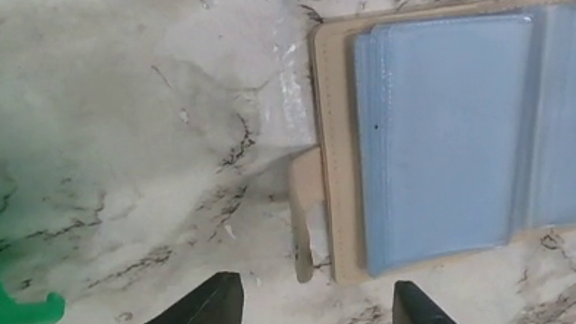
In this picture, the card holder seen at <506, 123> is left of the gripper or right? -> Right
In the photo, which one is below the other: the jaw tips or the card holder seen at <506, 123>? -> The jaw tips
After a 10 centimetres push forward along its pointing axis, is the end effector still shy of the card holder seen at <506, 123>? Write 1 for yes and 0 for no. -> 0
